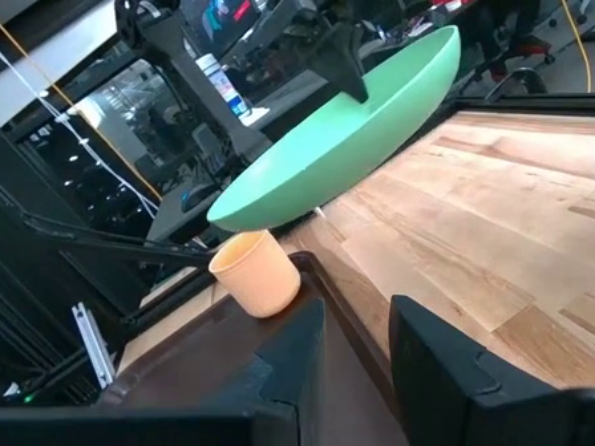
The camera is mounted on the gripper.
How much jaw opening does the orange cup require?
Approximately 8.4 cm.
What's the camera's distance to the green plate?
26.0 cm.
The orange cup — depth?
Depth: 50.3 cm.
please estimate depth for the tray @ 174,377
Roughly 55.5 cm.
